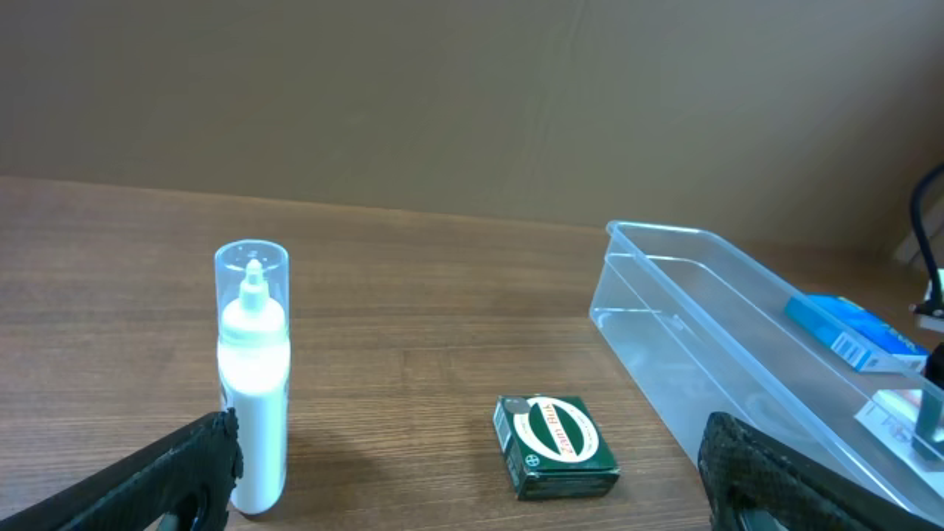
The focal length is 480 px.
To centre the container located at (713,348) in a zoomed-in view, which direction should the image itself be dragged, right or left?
left

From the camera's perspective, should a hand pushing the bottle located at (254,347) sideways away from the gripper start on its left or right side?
right

